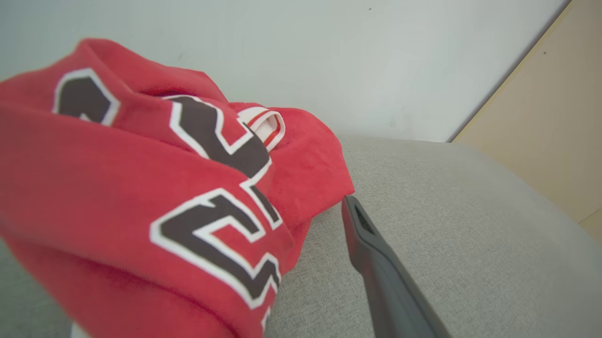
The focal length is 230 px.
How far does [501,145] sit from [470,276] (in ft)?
2.426

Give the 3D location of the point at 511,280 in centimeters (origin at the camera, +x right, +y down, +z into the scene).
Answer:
(21.9, 9.6, 22.4)

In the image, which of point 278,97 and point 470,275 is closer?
point 470,275

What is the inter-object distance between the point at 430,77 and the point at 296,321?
79.0 cm

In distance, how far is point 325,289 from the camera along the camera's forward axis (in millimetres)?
167

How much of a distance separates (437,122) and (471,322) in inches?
32.87

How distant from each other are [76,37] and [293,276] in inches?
18.99

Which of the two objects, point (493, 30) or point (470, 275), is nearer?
point (470, 275)

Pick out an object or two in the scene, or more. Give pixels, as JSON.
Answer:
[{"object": "red jersey", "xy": [141, 188]}]

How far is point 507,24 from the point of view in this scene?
1.881 ft

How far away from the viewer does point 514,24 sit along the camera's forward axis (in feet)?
1.877

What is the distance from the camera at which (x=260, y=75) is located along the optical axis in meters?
0.497

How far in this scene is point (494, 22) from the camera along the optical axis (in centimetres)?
57.1

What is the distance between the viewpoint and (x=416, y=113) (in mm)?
777

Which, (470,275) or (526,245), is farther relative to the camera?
(526,245)

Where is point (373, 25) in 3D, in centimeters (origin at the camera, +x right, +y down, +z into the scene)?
(17.0, -37.1, 51.1)

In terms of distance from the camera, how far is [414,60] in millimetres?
616

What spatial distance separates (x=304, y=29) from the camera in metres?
0.462
